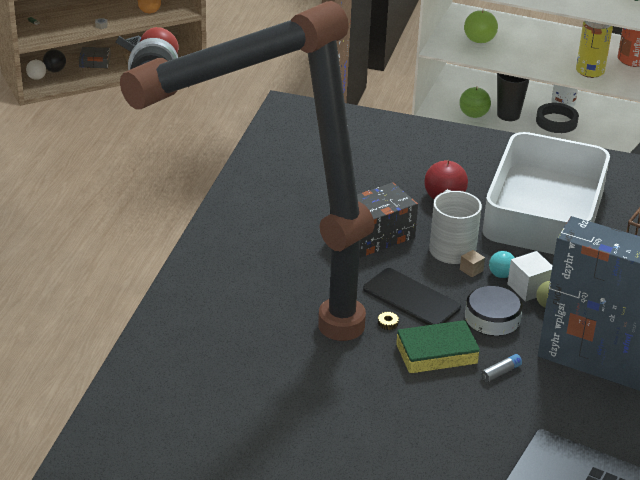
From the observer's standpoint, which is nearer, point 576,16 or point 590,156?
point 590,156

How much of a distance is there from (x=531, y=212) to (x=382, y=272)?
1.034ft

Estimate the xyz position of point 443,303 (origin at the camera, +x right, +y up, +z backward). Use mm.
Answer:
(190, -97, -2196)

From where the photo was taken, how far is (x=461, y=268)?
227.5 centimetres

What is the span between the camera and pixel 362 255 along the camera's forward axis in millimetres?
2294

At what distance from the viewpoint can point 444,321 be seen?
2166 millimetres

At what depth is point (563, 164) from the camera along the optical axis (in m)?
2.496

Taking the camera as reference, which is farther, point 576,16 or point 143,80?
point 576,16

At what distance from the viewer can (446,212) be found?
2317 mm

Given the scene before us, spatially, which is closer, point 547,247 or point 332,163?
point 332,163

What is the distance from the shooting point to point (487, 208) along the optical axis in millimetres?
2323

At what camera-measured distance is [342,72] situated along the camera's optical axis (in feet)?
11.680

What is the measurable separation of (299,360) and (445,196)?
1.293 feet

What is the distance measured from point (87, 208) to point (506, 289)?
66.99 inches

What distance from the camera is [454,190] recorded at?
2.386 metres

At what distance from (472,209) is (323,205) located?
26.3 cm

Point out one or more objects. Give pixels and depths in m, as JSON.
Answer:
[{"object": "battery", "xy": [501, 368], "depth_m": 2.068}, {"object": "mug", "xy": [454, 225], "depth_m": 2.246}]

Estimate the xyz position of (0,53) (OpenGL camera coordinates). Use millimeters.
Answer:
(-916, 535, -4104)
